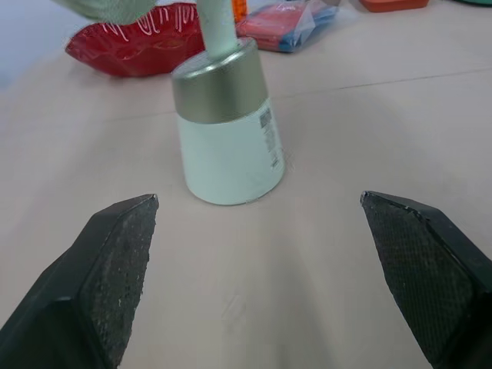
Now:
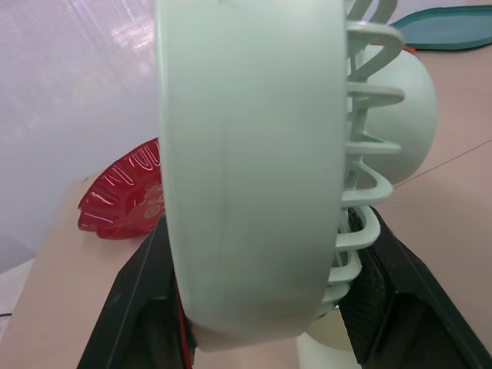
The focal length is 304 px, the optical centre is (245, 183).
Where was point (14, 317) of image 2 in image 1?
out of view
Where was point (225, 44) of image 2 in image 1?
out of view
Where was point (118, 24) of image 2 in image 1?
out of view
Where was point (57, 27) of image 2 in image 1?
out of view
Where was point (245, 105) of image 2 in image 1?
out of view
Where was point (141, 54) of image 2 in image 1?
out of view
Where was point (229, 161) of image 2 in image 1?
out of view
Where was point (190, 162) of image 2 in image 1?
out of view
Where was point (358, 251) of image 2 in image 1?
out of view
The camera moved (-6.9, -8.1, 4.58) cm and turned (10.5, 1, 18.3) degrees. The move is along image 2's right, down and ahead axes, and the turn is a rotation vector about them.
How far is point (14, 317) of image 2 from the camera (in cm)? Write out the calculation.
In image 1: out of view, so can't triangulate
Depth ≈ 34.2 cm
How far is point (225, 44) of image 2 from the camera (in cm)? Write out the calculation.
In image 1: out of view, so can't triangulate
Depth ≈ 5.4 cm
